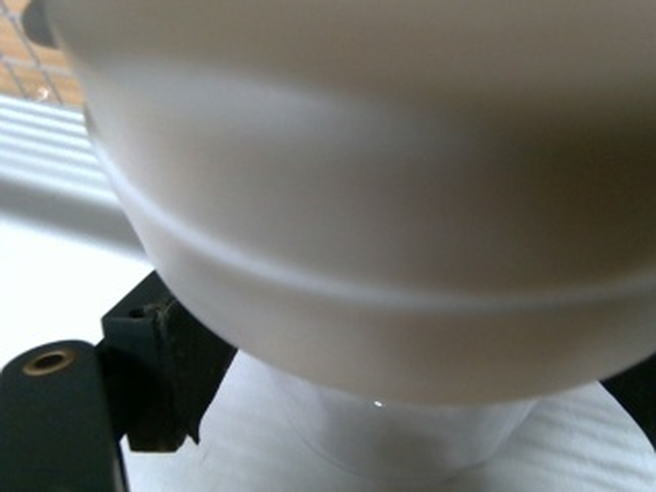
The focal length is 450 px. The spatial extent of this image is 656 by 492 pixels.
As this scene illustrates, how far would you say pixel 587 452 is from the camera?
0.383 ft

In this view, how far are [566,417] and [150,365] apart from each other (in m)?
0.113

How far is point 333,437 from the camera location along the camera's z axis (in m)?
0.096

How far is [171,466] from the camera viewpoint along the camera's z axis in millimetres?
118

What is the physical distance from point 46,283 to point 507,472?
0.168 m

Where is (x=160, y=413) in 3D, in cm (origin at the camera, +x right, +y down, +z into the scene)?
(-2.8, 2.9, 7.9)

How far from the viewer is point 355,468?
0.099m

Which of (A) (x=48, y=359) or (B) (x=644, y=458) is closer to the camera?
(A) (x=48, y=359)

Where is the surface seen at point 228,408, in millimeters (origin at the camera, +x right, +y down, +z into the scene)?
(-29, 48, 135)

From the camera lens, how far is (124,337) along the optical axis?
0.075 meters

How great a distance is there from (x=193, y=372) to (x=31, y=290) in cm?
12.0

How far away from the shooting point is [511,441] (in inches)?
4.77

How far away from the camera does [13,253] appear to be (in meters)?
0.184

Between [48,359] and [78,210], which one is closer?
[48,359]

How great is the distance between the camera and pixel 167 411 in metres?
0.079

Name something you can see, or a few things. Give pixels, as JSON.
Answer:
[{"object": "white cup", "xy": [427, 206]}]

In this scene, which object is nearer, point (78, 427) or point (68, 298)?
point (78, 427)

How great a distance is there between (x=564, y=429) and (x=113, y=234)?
0.174 m
